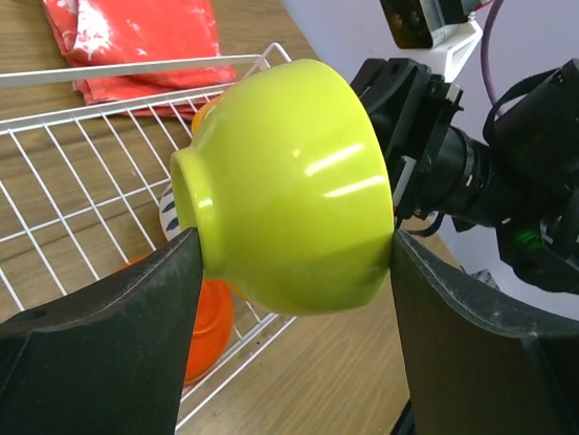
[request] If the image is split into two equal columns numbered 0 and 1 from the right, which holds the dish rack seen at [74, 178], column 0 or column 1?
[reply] column 1
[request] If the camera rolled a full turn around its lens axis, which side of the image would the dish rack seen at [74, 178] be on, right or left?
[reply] left
